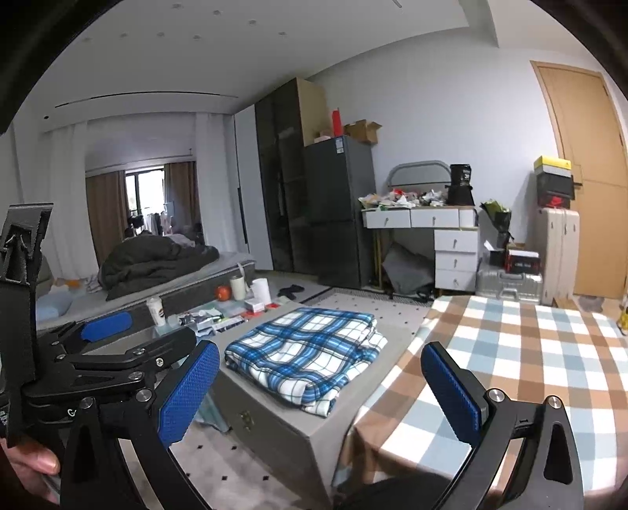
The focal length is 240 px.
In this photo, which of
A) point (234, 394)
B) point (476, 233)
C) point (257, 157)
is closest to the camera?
point (234, 394)

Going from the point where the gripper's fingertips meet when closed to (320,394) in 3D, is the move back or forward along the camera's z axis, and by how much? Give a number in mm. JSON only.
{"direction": "forward", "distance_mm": 174}

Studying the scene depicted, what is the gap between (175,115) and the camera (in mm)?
2248

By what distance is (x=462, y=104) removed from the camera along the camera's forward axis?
1.420 metres

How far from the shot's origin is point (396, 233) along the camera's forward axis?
6.433ft

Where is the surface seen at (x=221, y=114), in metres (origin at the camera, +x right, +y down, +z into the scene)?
(-1.327, -2.065, 2.535)

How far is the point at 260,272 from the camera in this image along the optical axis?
2.881 metres

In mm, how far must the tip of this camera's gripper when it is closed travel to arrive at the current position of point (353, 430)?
280

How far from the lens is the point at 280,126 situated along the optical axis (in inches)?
84.85

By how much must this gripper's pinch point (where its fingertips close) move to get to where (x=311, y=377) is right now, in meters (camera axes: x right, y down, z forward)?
(-0.015, 0.118, 0.196)

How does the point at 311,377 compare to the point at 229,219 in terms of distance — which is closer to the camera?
the point at 311,377

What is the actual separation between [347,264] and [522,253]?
4.545ft

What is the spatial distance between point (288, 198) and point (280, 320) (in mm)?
1991

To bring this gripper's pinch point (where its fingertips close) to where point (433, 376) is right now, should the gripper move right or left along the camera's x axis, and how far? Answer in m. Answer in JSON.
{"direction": "right", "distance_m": 0.056}

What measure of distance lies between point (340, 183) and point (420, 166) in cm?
71.8

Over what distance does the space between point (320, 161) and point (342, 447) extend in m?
2.035

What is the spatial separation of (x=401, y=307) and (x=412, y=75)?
2.086 meters

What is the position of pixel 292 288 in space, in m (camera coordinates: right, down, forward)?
(-0.267, 0.172, 2.239)

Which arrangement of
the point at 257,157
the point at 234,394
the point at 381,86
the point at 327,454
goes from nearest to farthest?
1. the point at 327,454
2. the point at 234,394
3. the point at 381,86
4. the point at 257,157

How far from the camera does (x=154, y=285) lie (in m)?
1.175

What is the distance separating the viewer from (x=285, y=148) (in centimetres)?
219.0

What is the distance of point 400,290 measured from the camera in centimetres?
181.3

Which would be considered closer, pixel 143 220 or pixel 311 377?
pixel 311 377

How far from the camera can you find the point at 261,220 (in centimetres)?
261.7

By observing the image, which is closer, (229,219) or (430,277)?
(430,277)

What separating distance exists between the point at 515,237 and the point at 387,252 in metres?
1.123

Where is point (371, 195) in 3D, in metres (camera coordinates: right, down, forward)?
(0.433, -0.638, 1.967)
